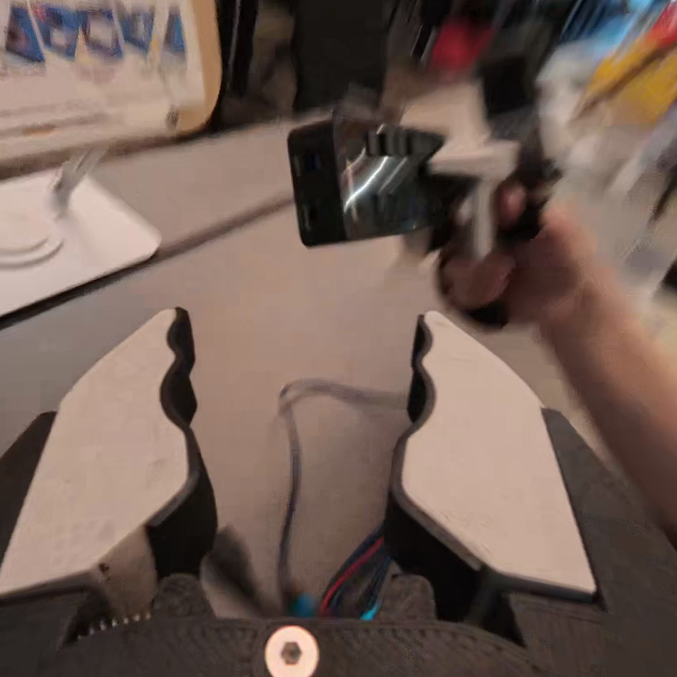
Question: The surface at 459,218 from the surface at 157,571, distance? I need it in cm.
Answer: 28.5 centimeters

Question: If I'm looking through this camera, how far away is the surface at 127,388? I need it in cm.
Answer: 9.1 centimeters

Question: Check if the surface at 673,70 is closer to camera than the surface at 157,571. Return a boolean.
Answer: false

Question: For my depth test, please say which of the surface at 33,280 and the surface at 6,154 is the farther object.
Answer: the surface at 33,280

